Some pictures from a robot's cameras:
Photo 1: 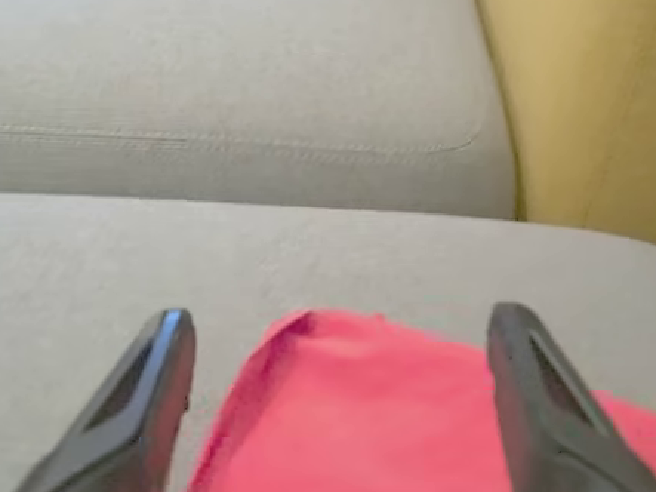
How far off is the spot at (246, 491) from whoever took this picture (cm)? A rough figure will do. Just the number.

22

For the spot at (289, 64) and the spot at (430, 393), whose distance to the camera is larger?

spot at (289, 64)

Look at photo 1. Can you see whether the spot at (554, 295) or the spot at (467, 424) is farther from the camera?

spot at (554, 295)

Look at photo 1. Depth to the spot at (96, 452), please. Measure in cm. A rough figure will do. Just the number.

8

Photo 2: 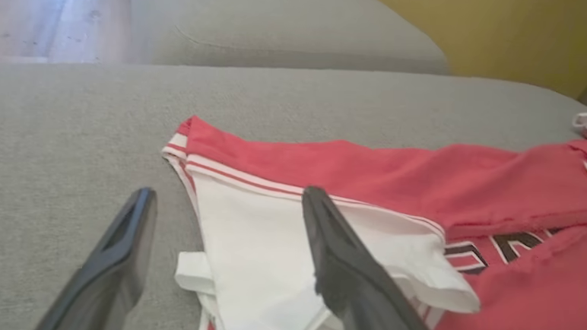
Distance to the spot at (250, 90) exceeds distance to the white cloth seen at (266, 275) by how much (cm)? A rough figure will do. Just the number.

18

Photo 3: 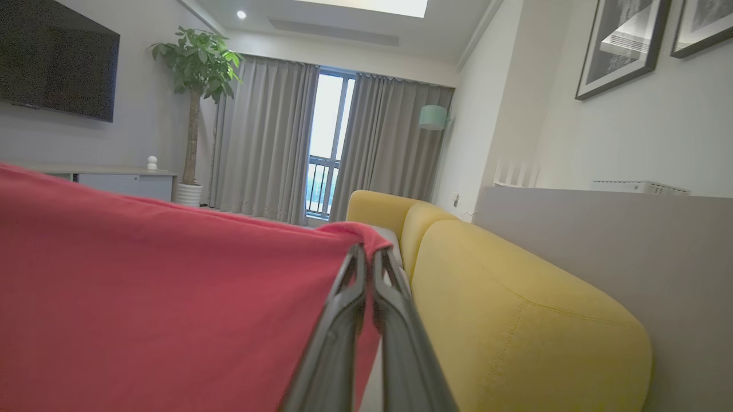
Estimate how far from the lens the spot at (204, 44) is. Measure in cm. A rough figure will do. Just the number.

276

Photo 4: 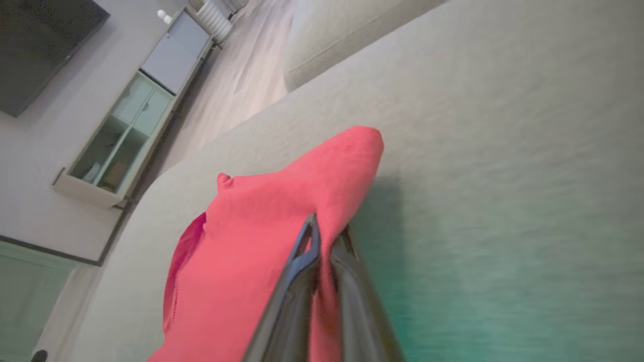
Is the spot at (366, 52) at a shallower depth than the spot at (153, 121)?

yep

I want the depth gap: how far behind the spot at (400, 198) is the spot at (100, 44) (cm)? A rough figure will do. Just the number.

186

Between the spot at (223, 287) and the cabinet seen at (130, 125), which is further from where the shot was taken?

cabinet seen at (130, 125)

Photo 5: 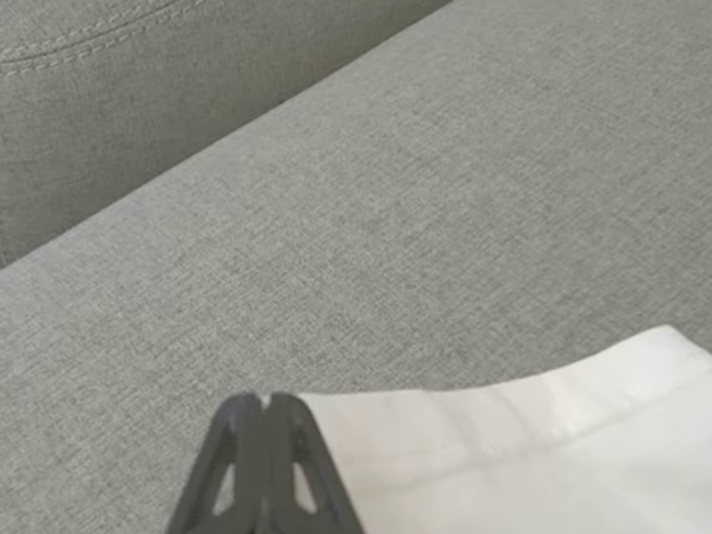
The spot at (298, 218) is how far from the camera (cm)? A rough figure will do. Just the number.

23

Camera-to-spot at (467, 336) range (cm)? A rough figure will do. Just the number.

20

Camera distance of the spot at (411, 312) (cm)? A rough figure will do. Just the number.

20

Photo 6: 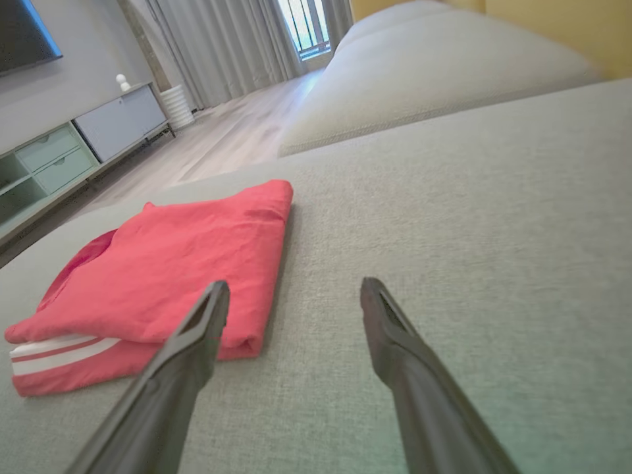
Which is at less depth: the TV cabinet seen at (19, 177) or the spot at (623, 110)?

spot at (623, 110)

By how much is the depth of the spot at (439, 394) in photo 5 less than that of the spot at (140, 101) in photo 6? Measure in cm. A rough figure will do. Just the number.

244

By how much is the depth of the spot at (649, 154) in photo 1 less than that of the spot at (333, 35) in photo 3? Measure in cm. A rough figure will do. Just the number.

287

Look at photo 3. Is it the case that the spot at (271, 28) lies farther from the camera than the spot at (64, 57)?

yep

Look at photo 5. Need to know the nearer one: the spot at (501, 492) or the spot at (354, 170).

spot at (501, 492)

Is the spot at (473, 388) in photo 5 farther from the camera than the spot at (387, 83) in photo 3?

nope

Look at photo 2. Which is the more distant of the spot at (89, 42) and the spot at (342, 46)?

spot at (89, 42)

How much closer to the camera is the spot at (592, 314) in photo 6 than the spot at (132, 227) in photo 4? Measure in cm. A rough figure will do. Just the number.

35

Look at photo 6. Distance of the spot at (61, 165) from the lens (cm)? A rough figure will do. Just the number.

191

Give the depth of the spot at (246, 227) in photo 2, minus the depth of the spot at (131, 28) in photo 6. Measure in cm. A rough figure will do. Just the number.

-273

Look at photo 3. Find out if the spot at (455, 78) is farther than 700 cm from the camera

nope

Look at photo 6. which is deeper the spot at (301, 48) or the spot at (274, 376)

spot at (301, 48)

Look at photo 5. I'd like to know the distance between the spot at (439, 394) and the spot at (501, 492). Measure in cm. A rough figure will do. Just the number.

3

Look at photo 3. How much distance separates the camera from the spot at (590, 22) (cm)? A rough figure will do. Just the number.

130

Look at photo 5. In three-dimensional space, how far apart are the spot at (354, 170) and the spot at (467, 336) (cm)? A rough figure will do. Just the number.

7

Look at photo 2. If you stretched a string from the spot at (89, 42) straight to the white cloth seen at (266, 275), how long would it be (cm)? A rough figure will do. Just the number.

126

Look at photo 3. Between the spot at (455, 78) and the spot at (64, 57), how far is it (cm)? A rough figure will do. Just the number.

360

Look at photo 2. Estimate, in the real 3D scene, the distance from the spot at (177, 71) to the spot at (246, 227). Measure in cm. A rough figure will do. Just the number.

23

